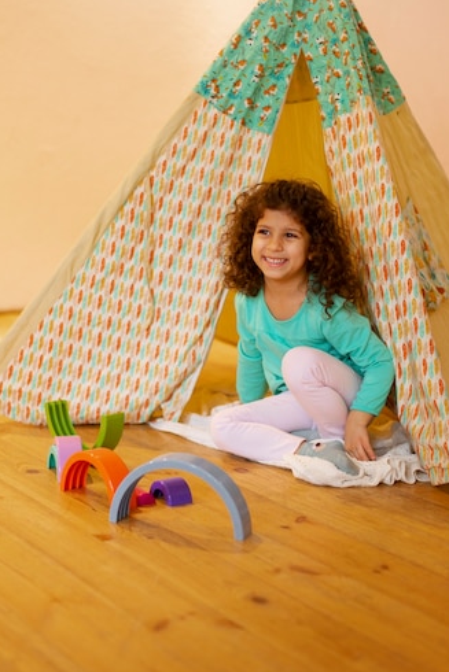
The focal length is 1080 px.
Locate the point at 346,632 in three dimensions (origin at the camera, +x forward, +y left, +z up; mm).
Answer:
(1620, -183, -444)

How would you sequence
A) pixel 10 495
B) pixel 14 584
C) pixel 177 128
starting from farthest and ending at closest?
pixel 177 128, pixel 10 495, pixel 14 584

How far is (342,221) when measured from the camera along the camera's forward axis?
2.52 meters

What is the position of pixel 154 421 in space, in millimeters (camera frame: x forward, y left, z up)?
(2755, 179, -219)

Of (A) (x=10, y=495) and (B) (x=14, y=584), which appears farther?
(A) (x=10, y=495)

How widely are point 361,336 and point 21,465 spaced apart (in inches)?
32.1

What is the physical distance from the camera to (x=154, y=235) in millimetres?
2730

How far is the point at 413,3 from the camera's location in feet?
16.1

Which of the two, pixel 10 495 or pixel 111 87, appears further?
pixel 111 87

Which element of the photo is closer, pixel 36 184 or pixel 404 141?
pixel 404 141

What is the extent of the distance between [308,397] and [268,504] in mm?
315

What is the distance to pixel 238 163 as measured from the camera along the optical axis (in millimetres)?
2687

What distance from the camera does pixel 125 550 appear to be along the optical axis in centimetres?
194

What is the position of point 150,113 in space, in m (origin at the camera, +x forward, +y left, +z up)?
(4.41, 0.30, 0.92)

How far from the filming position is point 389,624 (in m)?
1.65

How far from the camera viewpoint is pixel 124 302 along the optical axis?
9.01 feet

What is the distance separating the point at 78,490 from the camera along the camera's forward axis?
7.41 ft

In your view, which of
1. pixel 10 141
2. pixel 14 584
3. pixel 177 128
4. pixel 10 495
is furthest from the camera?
pixel 10 141

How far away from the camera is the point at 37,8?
13.3 ft

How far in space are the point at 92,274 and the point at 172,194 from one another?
0.29 meters

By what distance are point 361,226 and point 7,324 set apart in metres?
1.93

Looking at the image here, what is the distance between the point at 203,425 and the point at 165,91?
2126mm

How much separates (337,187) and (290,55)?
36cm
